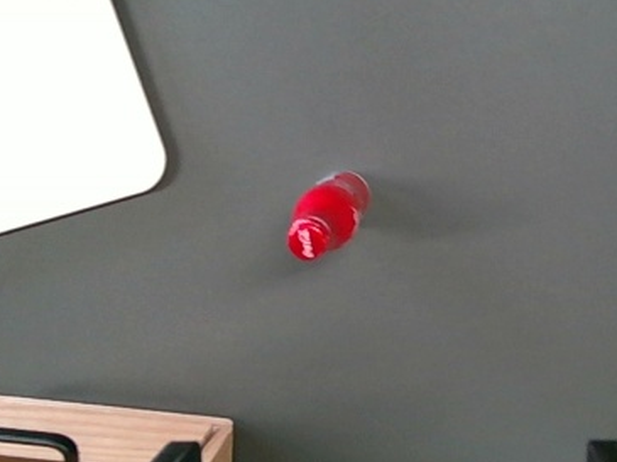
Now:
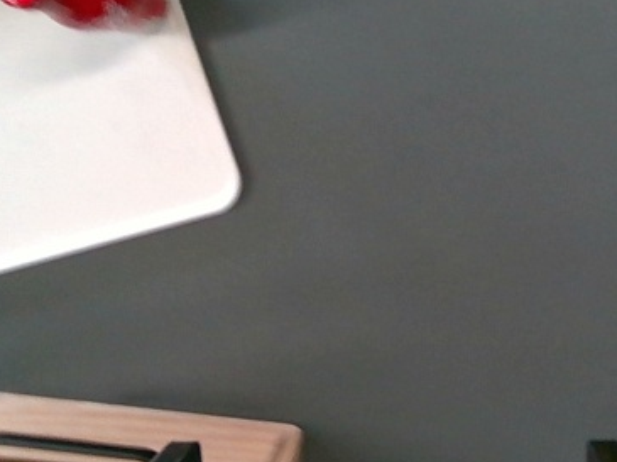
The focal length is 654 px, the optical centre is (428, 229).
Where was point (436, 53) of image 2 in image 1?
[365, 26]
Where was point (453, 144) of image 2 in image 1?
[385, 120]
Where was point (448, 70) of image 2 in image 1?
[378, 43]
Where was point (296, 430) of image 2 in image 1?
[228, 424]
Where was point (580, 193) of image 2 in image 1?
[517, 169]
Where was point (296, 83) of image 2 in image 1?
[224, 59]
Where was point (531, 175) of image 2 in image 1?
[466, 150]
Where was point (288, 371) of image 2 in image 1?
[220, 360]
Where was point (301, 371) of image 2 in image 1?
[234, 360]
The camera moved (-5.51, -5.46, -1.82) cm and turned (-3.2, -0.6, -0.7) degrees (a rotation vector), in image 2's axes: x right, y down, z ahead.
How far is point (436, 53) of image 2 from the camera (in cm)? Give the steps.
Match in image 1: (365, 26)
Lens distortion: small
Without the rotation = (365, 26) rotated by (3.2, 0.6, 0.7) degrees = (374, -15)
Parallax in y = -15 - 53 = -68 px
Pixels from centre = -15 - 229 = -244 px
Depth = (focal length × move down - pixels from centre × move ahead) / parallax = (654 × (-5.46) - (-244) × (-1.82)) / (-68) = (-3570.84 - 444.08) / (-68) = -4014.92 / (-68) = 59.0 cm
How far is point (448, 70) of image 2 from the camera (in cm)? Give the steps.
Match in image 1: (378, 43)
Lens distortion: small
Without the rotation = (378, 43) rotated by (3.2, 0.6, 0.7) degrees = (387, 2)
Parallax in y = 2 - 70 = -68 px
Pixels from centre = 2 - 229 = -227 px
Depth = (focal length × move down - pixels from centre × move ahead) / parallax = (654 × (-5.46) - (-227) × (-1.82)) / (-68) = (-3570.84 - 413.14) / (-68) = -3983.98 / (-68) = 58.6 cm
